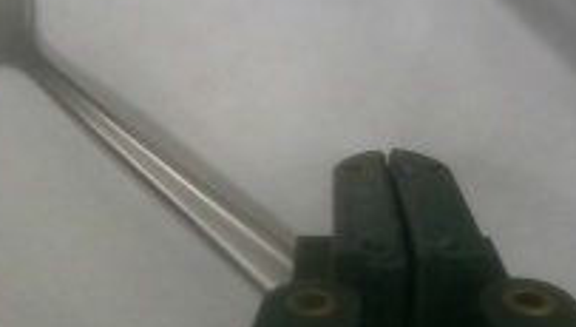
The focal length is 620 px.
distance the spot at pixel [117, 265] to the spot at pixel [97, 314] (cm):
1.0
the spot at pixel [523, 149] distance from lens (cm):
11.9
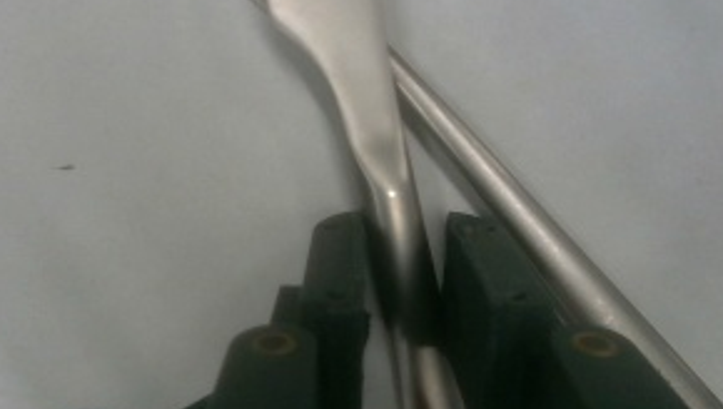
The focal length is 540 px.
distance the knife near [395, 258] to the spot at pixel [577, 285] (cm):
3.7
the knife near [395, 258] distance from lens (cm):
9.1
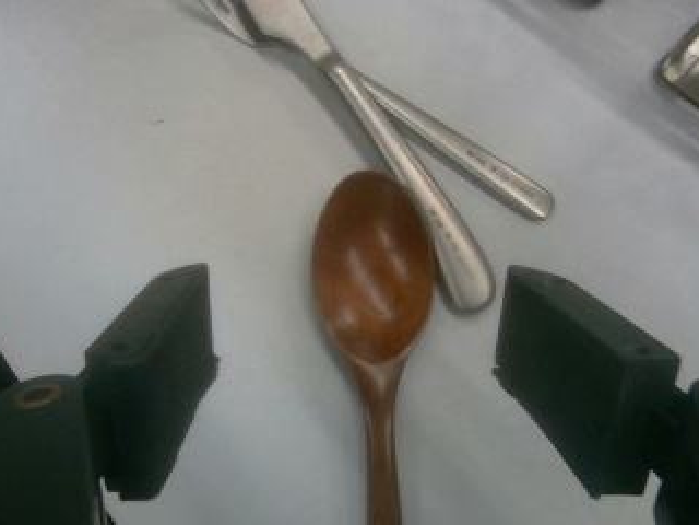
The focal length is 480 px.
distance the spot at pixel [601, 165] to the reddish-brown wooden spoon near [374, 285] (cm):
10.6
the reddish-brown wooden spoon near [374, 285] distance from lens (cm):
15.7
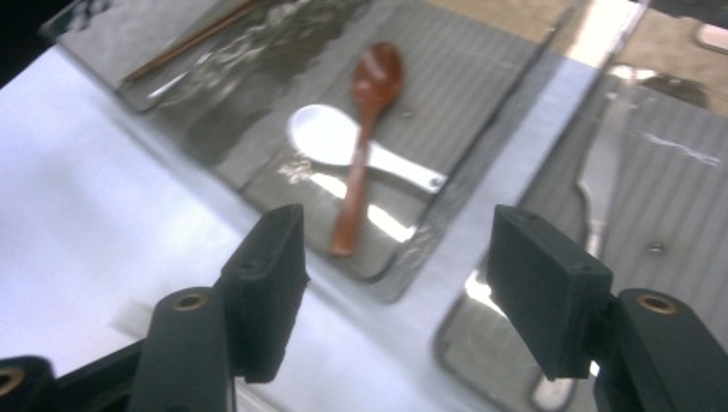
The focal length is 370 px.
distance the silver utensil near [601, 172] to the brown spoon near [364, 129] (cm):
16.2
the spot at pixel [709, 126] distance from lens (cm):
24.5
